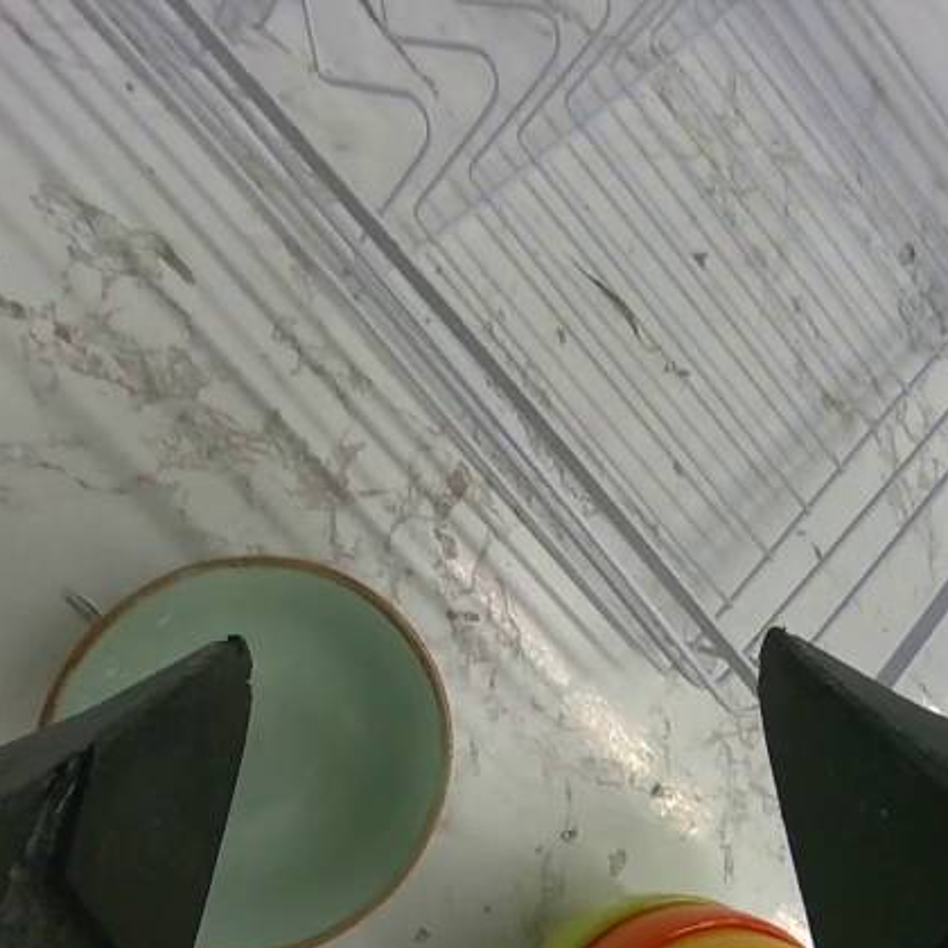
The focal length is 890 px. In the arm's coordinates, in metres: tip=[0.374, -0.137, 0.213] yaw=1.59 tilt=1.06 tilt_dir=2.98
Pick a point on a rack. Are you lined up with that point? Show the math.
Rack: at (725, 294)
Where the gripper would land, going straight down: (364, 668)
Gap right in the picture: about 0.171 m
Gap up in the picture: about 0.175 m
Picture right, in the arm's axes = (cos(yaw), sin(yaw)) = (cos(1.59), sin(1.59)) = (-0.019, 1.000)
Picture up, in the arm's axes = (-sin(yaw), cos(yaw)) = (-1.000, -0.019)
Move = gap right * picture right + gap up * picture up = 0.171 * (-0.019, 1.000) + 0.175 * (-1.000, -0.019) = (-0.178, 0.168) m
New position = tip + move = (0.374, -0.137) + (-0.178, 0.168) = (0.196, 0.031) m
Length of the move = sqrt((-0.178)^2 + 0.168^2) = 0.245 m
Lined up (within 0.02 m)? 0.245 >= 0.02, so no
